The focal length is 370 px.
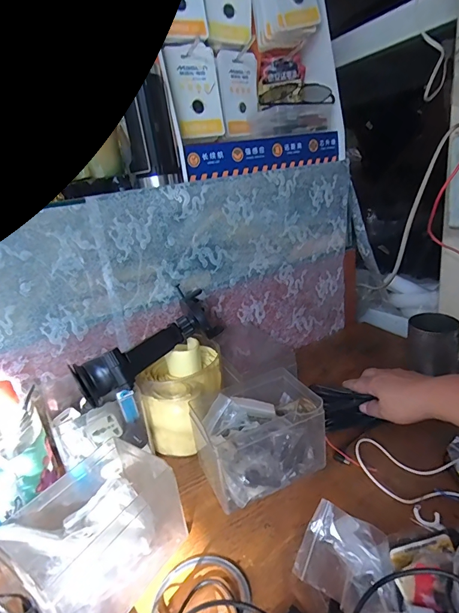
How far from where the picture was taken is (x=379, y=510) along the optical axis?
0.387 meters

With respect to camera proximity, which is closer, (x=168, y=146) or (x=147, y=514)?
(x=147, y=514)

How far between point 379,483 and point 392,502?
24mm

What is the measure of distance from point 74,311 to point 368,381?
39.5cm

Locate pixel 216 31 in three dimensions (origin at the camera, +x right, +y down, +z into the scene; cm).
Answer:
(-2.2, -45.9, 62.3)

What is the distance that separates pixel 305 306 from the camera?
710 mm

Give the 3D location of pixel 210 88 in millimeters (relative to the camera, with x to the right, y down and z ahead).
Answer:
(-31, -345, 591)

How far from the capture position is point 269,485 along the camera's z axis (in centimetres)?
42.3

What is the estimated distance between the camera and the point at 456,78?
52.3 cm

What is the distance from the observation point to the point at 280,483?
0.428 metres

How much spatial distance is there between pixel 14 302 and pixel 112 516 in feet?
0.921

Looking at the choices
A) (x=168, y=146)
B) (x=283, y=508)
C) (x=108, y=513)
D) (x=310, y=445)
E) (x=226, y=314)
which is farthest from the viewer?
(x=226, y=314)

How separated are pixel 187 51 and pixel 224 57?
0.254ft

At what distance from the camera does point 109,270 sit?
51.5 centimetres

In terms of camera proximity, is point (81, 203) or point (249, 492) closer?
point (249, 492)

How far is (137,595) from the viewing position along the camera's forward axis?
0.341m

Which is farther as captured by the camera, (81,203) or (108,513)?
(81,203)

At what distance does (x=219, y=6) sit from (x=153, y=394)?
62.4 centimetres

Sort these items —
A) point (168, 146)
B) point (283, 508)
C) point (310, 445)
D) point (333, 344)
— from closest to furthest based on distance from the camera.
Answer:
point (283, 508), point (310, 445), point (168, 146), point (333, 344)

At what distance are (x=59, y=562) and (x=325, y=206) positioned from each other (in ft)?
2.056

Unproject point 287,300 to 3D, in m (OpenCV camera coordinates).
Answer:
(0.106, -0.011, 0.682)

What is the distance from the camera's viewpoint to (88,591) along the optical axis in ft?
1.035

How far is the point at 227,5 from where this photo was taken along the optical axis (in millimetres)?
614
